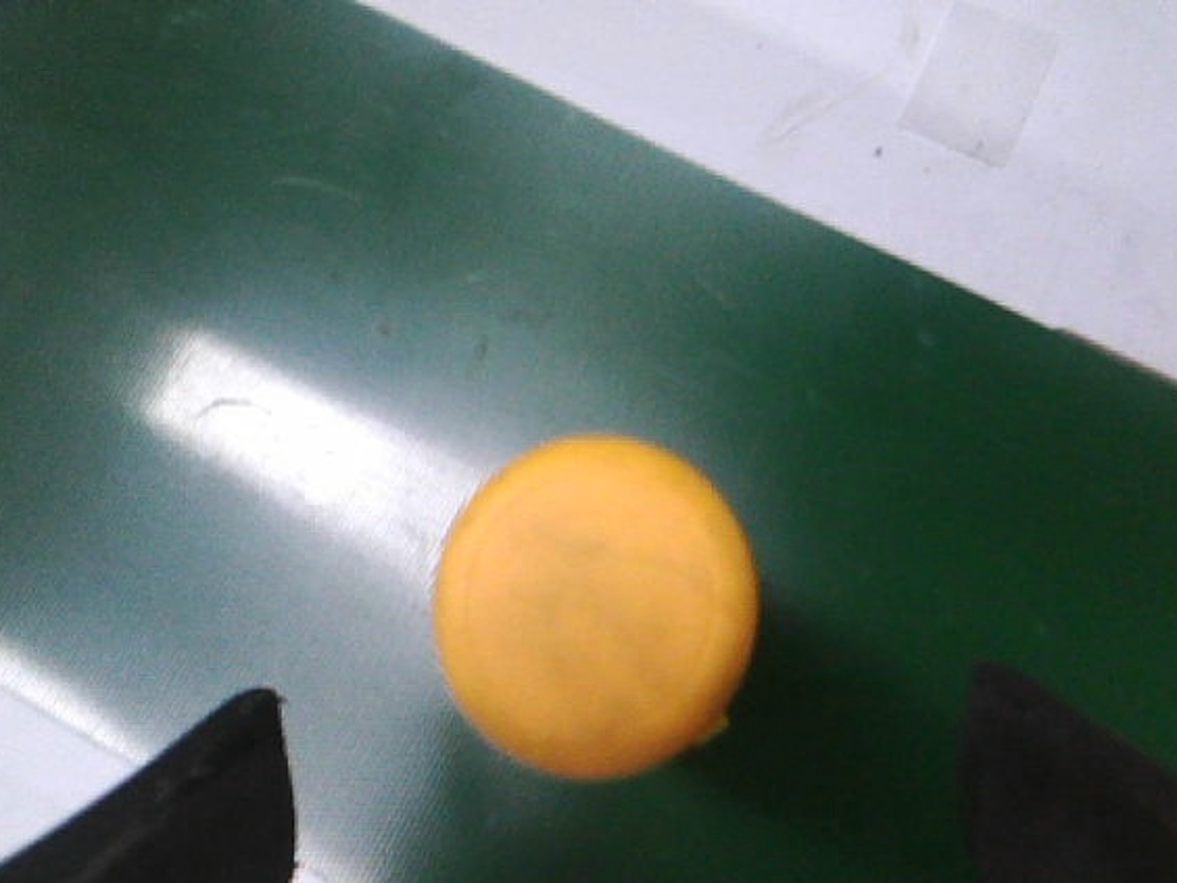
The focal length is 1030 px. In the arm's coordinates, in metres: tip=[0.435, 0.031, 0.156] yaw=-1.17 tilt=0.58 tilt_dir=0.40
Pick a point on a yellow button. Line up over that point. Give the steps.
Yellow button: at (595, 579)
Spot straight below the gripper: (642, 759)
Offset right in the picture: about -0.005 m
Offset up in the picture: about 0.019 m
Picture right, in the arm's axes = (cos(yaw), sin(yaw)) = (cos(-1.17), sin(-1.17)) = (0.390, -0.921)
Picture up, in the arm's axes = (-sin(yaw), cos(yaw)) = (0.921, 0.390)
Move = offset right * picture right + offset up * picture up = -0.005 * (0.390, -0.921) + 0.019 * (0.921, 0.390) = (0.016, 0.012) m
Goal = tip + move = (0.435, 0.031) + (0.016, 0.012) = (0.451, 0.043) m
Length of the move = sqrt(0.016^2 + 0.012^2) = 0.02000 m
Lined up before moving (within 0.02 m)? 0.02000 >= 0.02, so no
